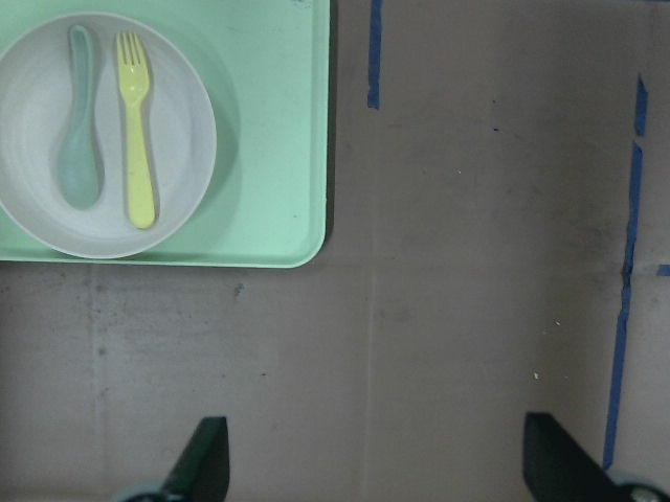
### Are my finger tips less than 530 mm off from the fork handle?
Yes

